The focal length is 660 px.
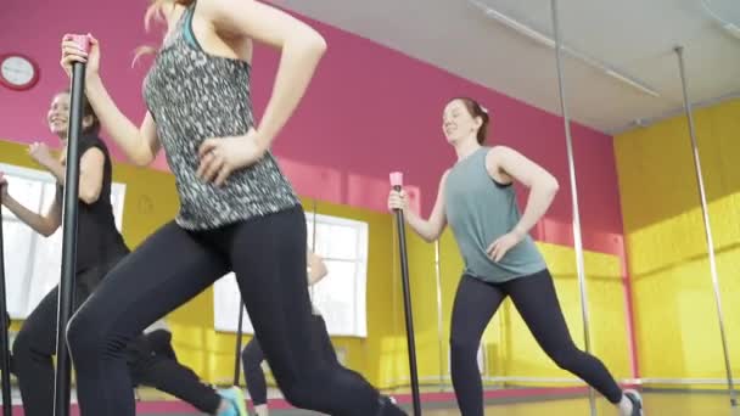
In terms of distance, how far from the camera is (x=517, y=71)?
575 cm

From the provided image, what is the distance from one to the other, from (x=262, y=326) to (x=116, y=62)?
3.30 meters

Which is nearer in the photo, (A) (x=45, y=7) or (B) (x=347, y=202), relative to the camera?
(A) (x=45, y=7)

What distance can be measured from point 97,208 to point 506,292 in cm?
132

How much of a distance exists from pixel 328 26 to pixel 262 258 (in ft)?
13.6

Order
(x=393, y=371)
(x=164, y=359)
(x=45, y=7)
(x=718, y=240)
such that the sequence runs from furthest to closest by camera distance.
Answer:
(x=718, y=240) > (x=393, y=371) > (x=45, y=7) > (x=164, y=359)

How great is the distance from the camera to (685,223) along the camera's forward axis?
251 inches

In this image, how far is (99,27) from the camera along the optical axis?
3875 millimetres

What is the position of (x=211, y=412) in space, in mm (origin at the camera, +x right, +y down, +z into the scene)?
(-481, 621, 1985)

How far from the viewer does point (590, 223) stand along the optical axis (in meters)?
6.66

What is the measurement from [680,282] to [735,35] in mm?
2351

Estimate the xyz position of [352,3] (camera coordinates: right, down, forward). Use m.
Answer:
(-0.13, -1.47, 4.71)

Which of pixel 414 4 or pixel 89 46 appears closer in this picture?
pixel 89 46

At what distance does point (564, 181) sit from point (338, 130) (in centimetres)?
269

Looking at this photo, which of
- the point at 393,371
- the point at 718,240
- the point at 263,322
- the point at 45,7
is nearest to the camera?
the point at 263,322

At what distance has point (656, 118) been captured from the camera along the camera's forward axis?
6793mm

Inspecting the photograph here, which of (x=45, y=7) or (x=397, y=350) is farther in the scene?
(x=397, y=350)

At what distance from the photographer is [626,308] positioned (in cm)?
666

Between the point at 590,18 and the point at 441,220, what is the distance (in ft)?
10.5

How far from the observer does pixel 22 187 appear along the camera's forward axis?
3.37 m

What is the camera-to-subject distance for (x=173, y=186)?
3.90 m

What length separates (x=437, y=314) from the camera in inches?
192

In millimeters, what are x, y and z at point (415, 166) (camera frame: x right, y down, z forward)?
(367, -337, 5270)
